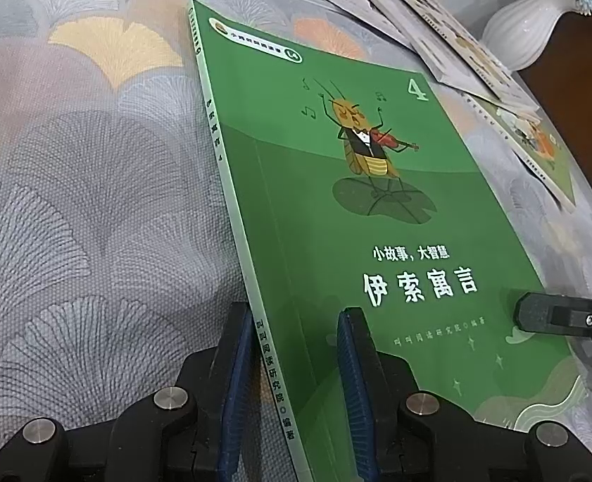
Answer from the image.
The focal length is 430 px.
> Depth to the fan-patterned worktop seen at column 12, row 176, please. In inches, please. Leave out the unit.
4.1
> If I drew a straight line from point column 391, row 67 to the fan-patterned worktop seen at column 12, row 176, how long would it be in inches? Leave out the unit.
10.0
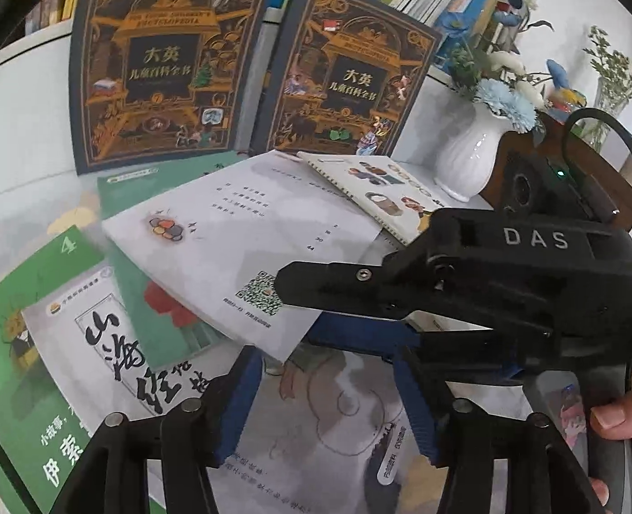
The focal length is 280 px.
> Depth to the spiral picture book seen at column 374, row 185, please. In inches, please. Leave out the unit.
11.0
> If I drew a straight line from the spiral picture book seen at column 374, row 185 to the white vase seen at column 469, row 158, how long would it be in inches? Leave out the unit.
8.9
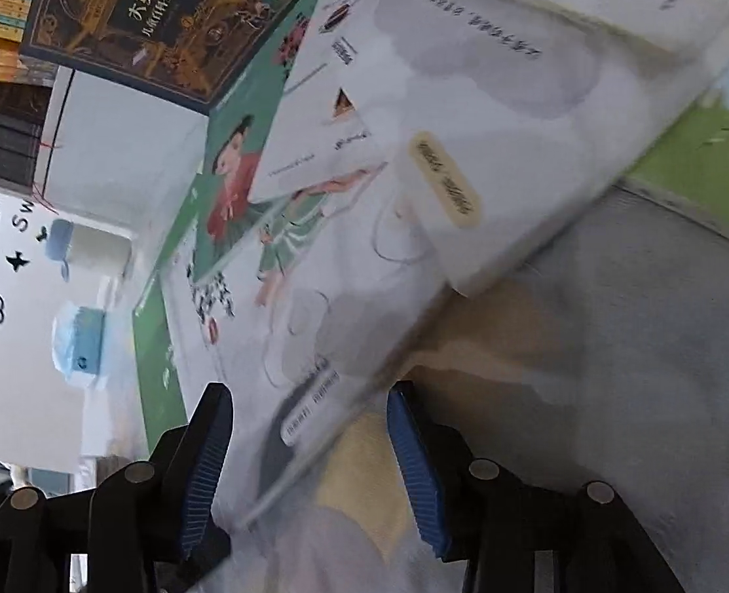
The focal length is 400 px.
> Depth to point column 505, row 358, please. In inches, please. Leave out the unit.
3.9
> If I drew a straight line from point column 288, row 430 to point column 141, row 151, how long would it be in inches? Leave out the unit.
18.3
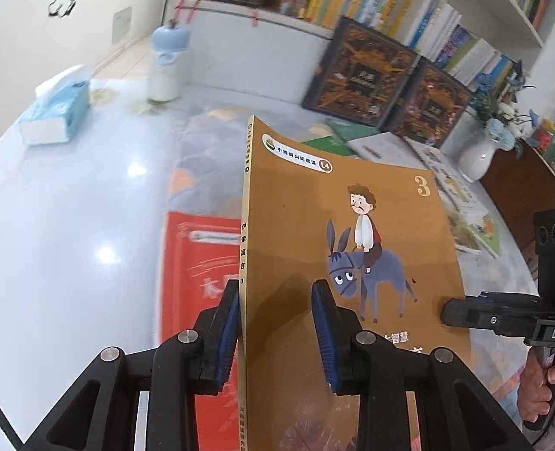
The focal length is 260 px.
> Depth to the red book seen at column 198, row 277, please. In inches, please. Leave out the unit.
8.2
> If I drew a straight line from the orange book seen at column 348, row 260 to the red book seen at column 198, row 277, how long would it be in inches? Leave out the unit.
4.9
